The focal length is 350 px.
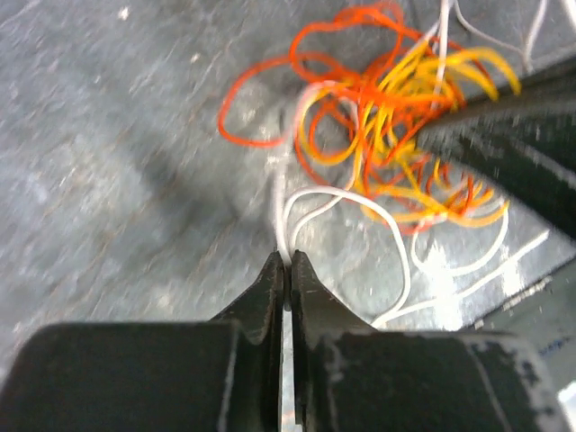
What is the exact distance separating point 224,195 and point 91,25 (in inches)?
2.91

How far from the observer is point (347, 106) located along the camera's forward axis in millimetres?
150

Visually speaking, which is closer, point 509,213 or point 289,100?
point 289,100

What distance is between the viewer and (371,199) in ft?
0.558

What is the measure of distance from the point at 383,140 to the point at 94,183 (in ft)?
0.387

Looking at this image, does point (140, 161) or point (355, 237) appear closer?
point (140, 161)

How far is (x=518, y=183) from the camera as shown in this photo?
0.429ft

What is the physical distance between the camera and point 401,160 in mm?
157

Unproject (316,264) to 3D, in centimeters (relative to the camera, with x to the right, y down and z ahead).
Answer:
(1.1, 2.3, 17.1)

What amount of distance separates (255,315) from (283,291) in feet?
0.073

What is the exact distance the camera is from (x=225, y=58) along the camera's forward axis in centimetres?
13.3

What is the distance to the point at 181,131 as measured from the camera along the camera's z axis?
13.5 centimetres

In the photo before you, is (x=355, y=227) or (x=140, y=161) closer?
(x=140, y=161)

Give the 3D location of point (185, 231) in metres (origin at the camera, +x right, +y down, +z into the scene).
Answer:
(-0.045, 0.006, 0.146)

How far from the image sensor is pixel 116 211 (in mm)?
135

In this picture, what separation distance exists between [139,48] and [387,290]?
6.28 inches

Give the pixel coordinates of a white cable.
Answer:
[340,193]

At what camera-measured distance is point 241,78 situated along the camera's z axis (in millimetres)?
137
